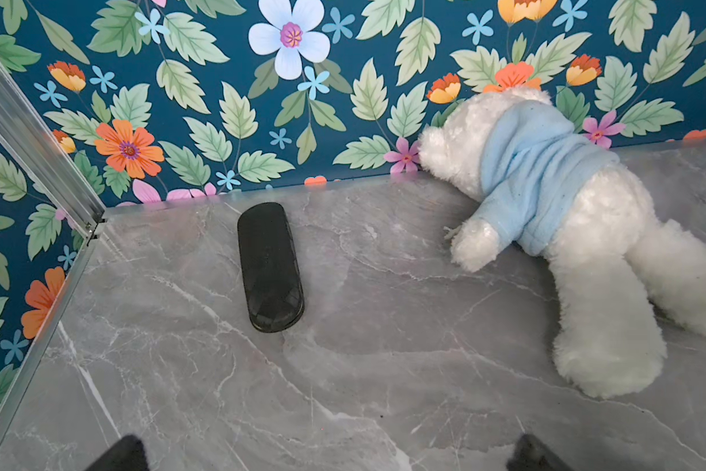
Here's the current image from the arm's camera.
To fix the centring error on the plush bear seen at (557,196), should the camera be rotated right or left?
a) right b) left
Answer:
a
As the wrist camera sees it, which direction, right or left, brings the gripper toward contact with the plush bear seen at (557,196)?
a) right b) left
Answer:
a
